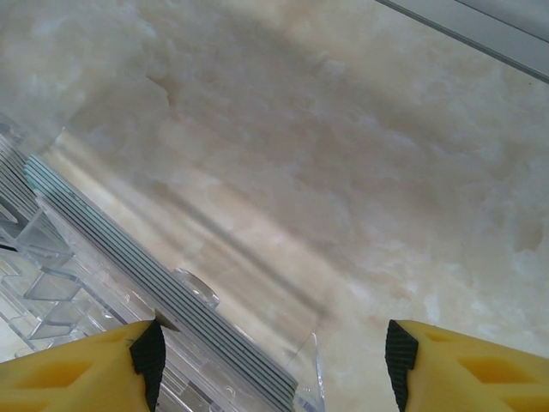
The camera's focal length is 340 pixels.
depth at point <515, 327>: 17.2 centimetres
point <538, 275> distance from lens: 17.5 centimetres
point <339, 219> depth (from camera): 18.9 centimetres
